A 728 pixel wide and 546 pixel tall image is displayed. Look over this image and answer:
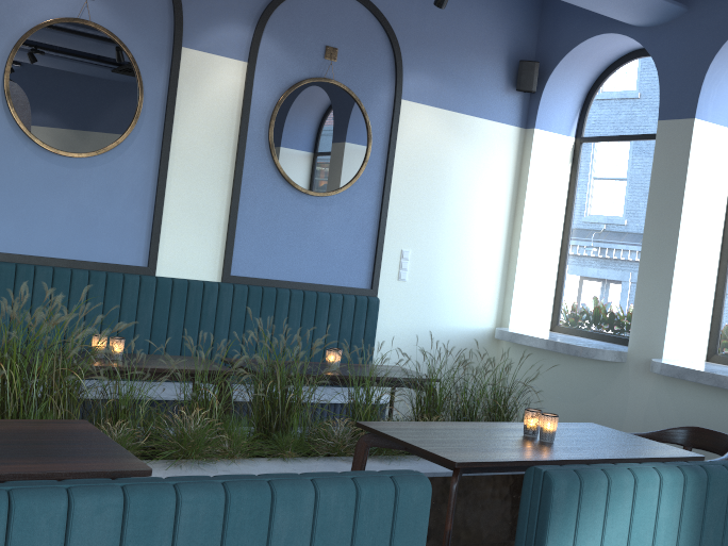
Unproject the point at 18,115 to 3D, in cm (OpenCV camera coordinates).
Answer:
(-209, -95, 576)

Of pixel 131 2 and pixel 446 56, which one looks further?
pixel 446 56

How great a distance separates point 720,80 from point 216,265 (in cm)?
373

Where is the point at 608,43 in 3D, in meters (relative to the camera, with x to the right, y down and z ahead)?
(1.95, -1.83, 7.51)

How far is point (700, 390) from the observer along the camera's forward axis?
20.5 ft

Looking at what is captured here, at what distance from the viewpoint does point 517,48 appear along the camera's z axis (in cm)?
783

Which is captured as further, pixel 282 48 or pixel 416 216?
pixel 416 216

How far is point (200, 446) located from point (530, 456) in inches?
55.5

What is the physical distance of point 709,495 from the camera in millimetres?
2875

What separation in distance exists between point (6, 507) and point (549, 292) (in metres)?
6.75

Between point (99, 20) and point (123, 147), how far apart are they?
0.80m

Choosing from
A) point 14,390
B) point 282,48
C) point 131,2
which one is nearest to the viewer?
point 14,390

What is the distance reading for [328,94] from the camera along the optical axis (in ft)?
22.6

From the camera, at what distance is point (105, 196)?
610cm

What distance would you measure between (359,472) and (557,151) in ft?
20.2

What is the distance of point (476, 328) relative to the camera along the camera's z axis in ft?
25.7

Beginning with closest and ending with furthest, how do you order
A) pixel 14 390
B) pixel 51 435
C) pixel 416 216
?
pixel 51 435
pixel 14 390
pixel 416 216

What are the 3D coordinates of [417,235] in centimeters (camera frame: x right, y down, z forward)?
(42, -29, 744)

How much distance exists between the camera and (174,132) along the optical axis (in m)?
6.30

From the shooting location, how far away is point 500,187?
7859mm

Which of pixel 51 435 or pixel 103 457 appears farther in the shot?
pixel 51 435

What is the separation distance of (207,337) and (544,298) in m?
3.09

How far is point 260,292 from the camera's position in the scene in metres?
6.66
